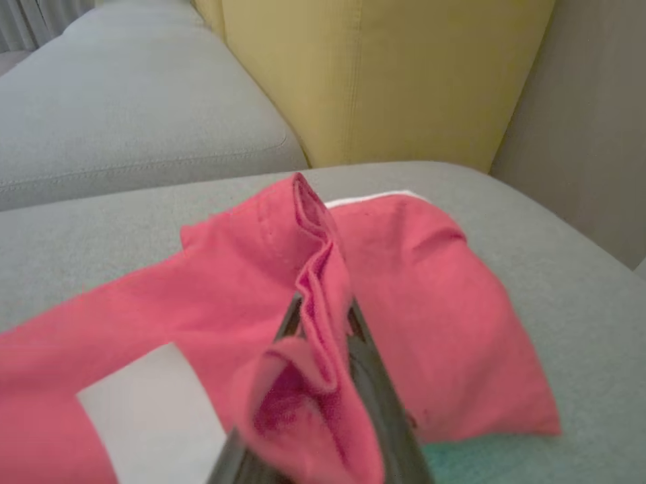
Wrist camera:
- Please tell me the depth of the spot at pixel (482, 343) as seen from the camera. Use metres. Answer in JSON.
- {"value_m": 0.146}
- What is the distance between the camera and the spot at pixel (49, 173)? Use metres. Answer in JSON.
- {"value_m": 0.397}
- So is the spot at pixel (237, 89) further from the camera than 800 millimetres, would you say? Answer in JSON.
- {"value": false}
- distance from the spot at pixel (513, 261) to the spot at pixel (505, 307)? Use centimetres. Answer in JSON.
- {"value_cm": 9.5}
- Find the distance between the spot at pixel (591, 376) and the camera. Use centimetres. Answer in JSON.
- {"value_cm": 16.9}
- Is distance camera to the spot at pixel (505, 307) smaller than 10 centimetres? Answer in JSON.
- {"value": false}
